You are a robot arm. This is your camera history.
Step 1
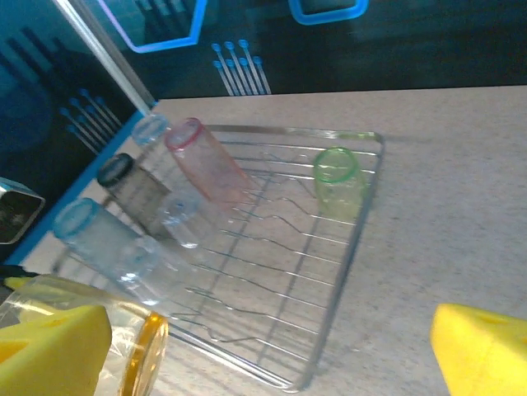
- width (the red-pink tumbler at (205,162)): 2.8 inches
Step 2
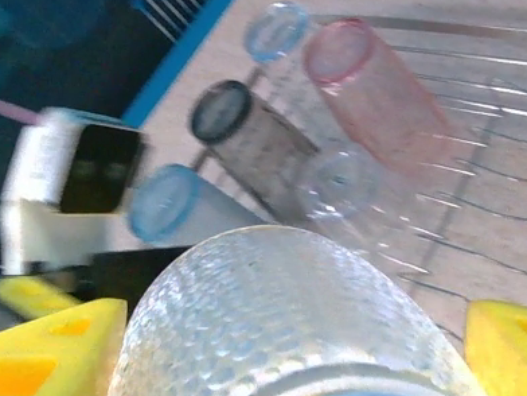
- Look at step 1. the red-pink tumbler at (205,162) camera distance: 18.1 inches
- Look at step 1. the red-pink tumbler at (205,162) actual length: 6.3 inches
